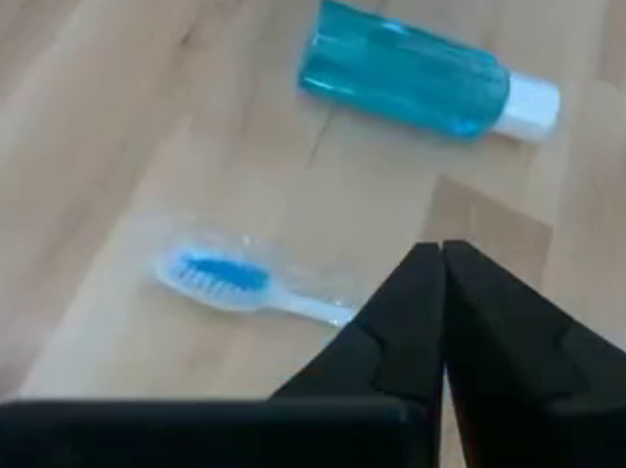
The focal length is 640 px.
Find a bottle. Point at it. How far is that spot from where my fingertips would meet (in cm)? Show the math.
Where the fingertips would meet: at (447, 265), depth ≈ 11.0 cm
Bottle: at (430, 81), depth ≈ 21.5 cm
Forward = object depth - fingertip depth = 21.5 - 11.0 = 10.5 cm
Right of the fingertips ≈ 0.4 cm
Down from the fingertips ≈ -4.3 cm
Straight-line distance = √(forward² + right² + down²) = √(10.5² + 0.4² + (-4.3)²) = 11.4 cm
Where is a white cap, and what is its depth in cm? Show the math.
Pixel: (530, 115)
Edge pixels: (519, 139), (539, 79)
Size in pixels = √((539 - 519)² + (139 - 79)²) = 63 px
Real size ≈ 2.2 cm
Distance from the camera = focal length × real size / size in pixels = 640 × 2.2 / 63 = 22.3 cm
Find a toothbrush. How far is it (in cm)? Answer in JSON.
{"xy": [223, 282], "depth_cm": 16.7}
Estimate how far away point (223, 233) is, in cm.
19.2
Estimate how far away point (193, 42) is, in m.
0.214
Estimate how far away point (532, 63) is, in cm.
26.1
